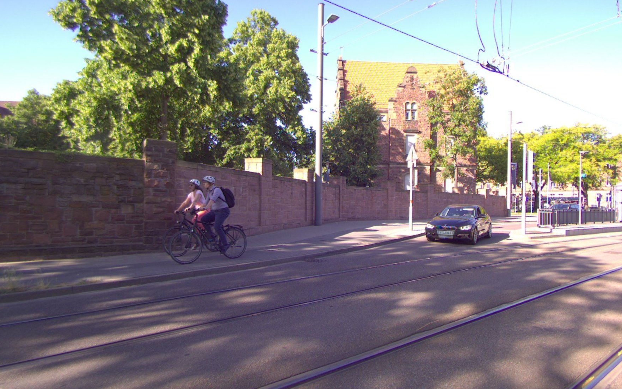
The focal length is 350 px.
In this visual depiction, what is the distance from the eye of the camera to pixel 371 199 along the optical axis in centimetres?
2326

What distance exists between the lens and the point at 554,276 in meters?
6.83

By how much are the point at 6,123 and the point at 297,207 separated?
224 feet

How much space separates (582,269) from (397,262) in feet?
13.6

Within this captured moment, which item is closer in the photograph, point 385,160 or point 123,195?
point 123,195

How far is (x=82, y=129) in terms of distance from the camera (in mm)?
14725

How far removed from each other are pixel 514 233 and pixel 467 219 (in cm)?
387

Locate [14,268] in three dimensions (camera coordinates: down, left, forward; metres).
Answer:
(1.34, 5.58, 6.70)

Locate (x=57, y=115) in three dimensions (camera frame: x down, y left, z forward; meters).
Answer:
(-3.65, 12.14, 17.11)

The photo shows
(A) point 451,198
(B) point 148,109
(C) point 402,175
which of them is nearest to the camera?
(B) point 148,109

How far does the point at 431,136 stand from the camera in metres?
43.9

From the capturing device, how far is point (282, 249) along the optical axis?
9322 millimetres

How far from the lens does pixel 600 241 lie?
1345 cm

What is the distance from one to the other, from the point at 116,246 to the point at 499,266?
29.9ft

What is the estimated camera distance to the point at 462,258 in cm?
915

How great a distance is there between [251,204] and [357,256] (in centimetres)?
497

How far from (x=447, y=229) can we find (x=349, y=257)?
5635 millimetres

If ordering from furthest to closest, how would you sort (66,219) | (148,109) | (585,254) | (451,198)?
1. (451,198)
2. (148,109)
3. (585,254)
4. (66,219)

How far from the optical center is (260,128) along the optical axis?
107 ft

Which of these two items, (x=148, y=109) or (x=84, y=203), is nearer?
(x=84, y=203)

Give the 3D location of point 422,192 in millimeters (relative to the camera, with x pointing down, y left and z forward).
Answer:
(-172, -8753, 26943)

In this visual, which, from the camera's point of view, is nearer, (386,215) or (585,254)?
(585,254)

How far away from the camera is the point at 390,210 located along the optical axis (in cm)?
2437
